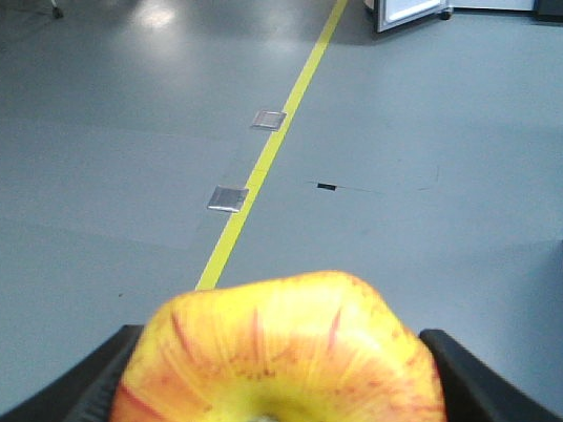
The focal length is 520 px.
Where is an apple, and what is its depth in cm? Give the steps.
Location: (285, 391)
Opposite edges: (118, 387), (440, 387)
Size in the image = 440 - 118 = 322 px
Actual size ≈ 6.2 cm
Distance from the camera = focal length * actual size / size in the image = 520 * 6.2 / 322 = 10.0 cm
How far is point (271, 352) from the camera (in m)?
0.095
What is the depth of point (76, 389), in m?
0.095
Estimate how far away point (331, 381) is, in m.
0.095
